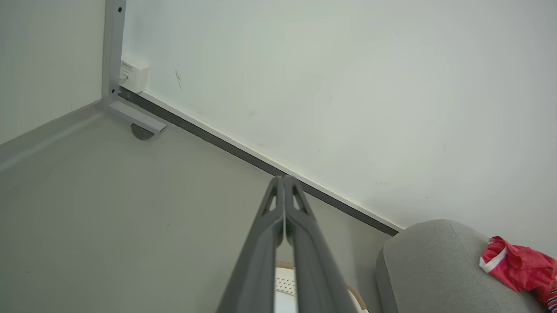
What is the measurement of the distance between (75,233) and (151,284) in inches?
7.43

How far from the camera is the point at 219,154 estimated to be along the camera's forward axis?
2.591 feet

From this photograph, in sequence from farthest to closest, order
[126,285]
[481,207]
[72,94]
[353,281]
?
[481,207] > [353,281] > [72,94] > [126,285]

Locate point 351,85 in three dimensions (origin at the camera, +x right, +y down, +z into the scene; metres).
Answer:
(0.217, -0.241, 0.631)

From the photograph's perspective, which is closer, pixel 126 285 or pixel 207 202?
pixel 126 285

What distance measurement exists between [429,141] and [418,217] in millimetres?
371

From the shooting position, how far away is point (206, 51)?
2.057 ft

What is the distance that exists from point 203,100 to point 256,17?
304 millimetres

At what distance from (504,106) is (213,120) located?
925mm

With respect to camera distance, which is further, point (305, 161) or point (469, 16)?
point (305, 161)

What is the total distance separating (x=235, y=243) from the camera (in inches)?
22.78

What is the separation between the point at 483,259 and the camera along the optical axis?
46.9 cm

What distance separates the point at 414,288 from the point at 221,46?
0.854m

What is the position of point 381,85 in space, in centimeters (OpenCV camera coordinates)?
(30.2, -23.8, 61.9)

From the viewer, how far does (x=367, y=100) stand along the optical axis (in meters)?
0.648

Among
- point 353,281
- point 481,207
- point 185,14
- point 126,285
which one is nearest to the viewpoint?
point 126,285

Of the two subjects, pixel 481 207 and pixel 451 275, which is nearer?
pixel 451 275

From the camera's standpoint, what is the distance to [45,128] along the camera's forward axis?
459 millimetres

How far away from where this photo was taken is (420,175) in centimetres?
77.4

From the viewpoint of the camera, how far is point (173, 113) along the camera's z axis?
0.745m

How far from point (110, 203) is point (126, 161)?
0.141 metres

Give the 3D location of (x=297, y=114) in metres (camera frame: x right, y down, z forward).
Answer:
(0.062, -0.170, 0.705)

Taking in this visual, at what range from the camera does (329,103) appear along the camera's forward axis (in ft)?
2.196
